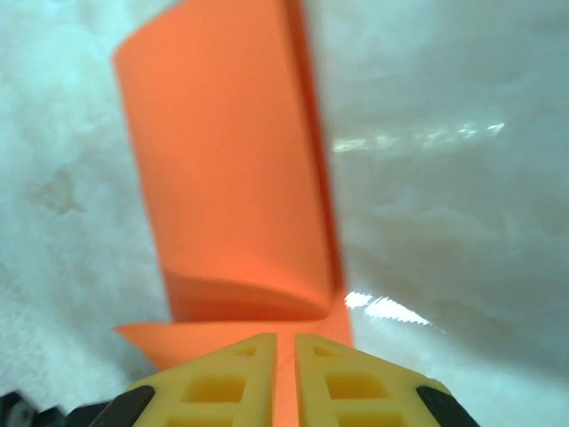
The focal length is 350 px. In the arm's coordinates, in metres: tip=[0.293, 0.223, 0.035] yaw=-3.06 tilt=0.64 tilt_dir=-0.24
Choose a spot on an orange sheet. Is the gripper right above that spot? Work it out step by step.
Orange sheet: pixel (216, 75)
Going straight down, the gripper lands at: (333, 308)
Gap right in the image: about -0.045 m
Gap up in the image: about 0.075 m
Image right, in the arm's axes = (cos(yaw), sin(yaw)) = (cos(-3.06), sin(-3.06)) = (-0.997, -0.082)
Image up, in the arm's axes = (-sin(yaw), cos(yaw)) = (0.082, -0.997)
Move = gap right * image right + gap up * image up = -0.045 * (-0.997, -0.082) + 0.075 * (0.082, -0.997) = (0.051, -0.071) m
New position = tip + move = (0.293, 0.223) + (0.051, -0.071) = (0.344, 0.152) m
Distance to move = sqrt(0.051^2 + (-0.071)^2) = 0.087 m
Lined up (within 0.02 m)? 0.087 >= 0.02, so no
